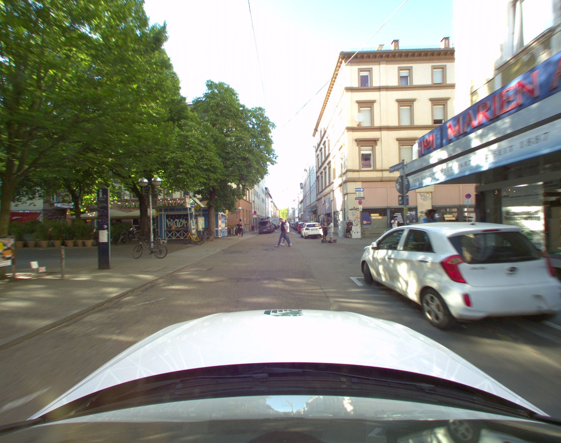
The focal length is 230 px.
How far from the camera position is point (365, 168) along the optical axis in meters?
20.8

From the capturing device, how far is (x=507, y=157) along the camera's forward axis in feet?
14.0

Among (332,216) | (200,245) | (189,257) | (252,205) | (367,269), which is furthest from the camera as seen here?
(252,205)

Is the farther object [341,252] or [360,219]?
[360,219]

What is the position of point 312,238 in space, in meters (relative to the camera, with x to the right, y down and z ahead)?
(3.09, 1.61, 22.49)

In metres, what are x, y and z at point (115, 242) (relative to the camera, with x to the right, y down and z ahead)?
(-12.78, 1.59, 17.94)

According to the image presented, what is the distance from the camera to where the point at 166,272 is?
760 cm

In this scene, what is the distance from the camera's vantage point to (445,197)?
20366mm

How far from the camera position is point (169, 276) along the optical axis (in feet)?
23.4

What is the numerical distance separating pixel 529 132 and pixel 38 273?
41.6 feet

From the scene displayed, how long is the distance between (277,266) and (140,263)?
222 inches

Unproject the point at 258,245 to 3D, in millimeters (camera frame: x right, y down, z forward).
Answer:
(-1452, 1605, 15319)

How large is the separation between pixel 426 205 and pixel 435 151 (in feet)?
54.7

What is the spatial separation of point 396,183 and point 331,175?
21.1m

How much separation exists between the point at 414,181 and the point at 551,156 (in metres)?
3.02

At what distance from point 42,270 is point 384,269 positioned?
429 inches

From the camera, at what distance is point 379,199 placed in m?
20.5

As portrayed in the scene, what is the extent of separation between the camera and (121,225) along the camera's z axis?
115 feet

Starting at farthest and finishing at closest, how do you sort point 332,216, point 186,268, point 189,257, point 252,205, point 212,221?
point 252,205 > point 332,216 > point 212,221 > point 189,257 > point 186,268

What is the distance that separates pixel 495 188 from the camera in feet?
21.6

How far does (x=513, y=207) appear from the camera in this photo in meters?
6.01

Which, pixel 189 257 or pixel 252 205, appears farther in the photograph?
pixel 252 205

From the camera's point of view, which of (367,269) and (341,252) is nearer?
(367,269)
